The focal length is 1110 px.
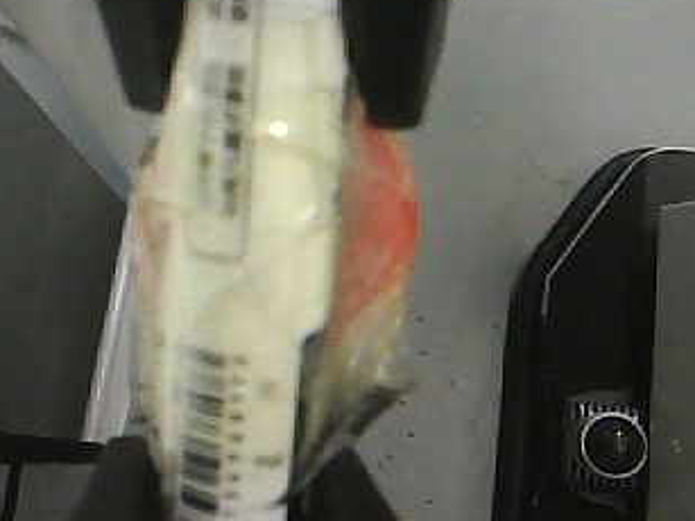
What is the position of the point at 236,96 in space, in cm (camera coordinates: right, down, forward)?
(-0.9, -1.3, 8.9)

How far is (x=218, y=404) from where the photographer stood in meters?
0.10

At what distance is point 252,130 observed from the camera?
3.52 inches

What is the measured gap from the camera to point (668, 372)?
86.4cm

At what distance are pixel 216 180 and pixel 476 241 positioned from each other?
1004 millimetres

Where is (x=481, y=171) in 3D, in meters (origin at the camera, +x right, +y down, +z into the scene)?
(0.129, -0.087, 1.098)

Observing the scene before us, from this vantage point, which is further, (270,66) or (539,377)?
(539,377)

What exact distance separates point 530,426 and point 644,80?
37.6cm

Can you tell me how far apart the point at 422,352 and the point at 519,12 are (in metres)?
0.35

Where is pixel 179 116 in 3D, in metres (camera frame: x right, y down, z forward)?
(-0.014, -0.012, 0.092)

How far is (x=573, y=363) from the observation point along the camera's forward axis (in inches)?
36.59

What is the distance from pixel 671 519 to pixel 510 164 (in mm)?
387

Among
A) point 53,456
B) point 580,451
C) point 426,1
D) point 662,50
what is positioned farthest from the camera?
point 662,50

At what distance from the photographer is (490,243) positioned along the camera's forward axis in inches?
42.81

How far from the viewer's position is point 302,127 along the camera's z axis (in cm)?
9.0

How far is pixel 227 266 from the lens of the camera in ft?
0.31

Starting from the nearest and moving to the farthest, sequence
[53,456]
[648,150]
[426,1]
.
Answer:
[426,1] → [53,456] → [648,150]

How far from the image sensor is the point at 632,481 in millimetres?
893

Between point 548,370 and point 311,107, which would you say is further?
point 548,370

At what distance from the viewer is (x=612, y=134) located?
1106 millimetres

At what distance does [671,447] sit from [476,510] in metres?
0.25

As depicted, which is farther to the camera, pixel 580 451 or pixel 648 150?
pixel 648 150
